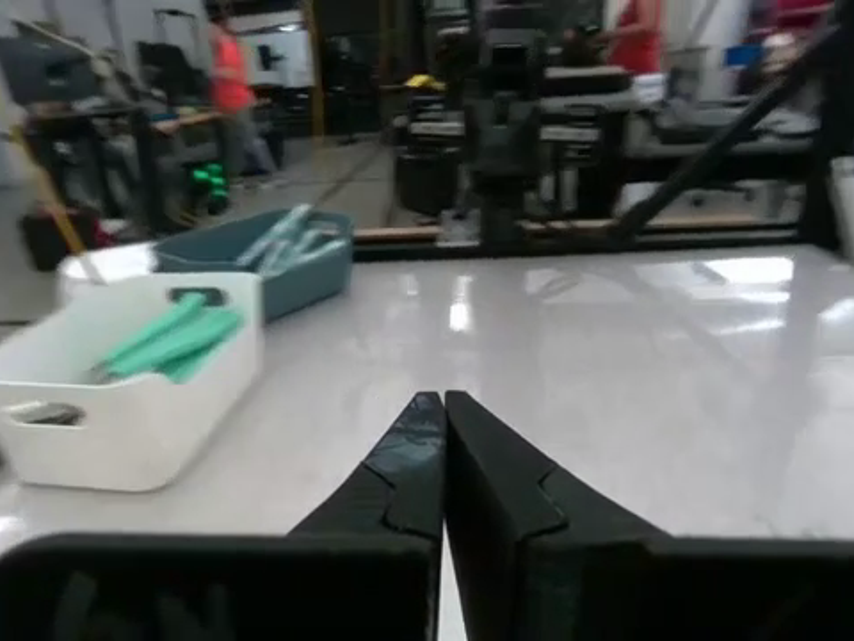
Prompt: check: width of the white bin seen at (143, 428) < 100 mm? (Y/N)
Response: N

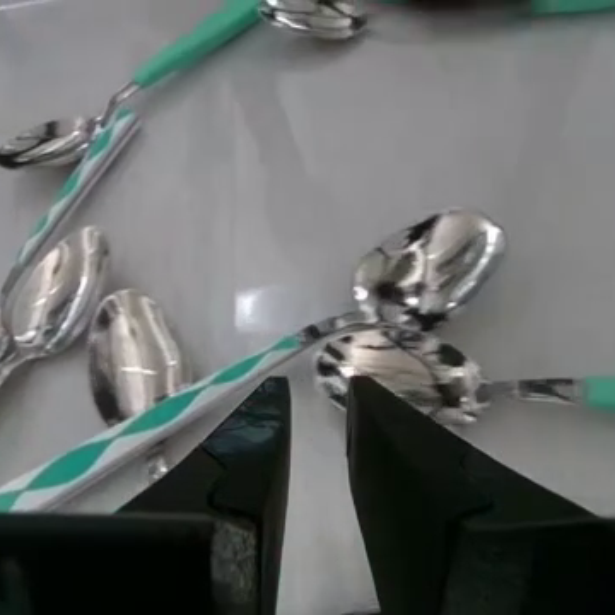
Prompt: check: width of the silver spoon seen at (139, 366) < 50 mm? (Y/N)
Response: Y

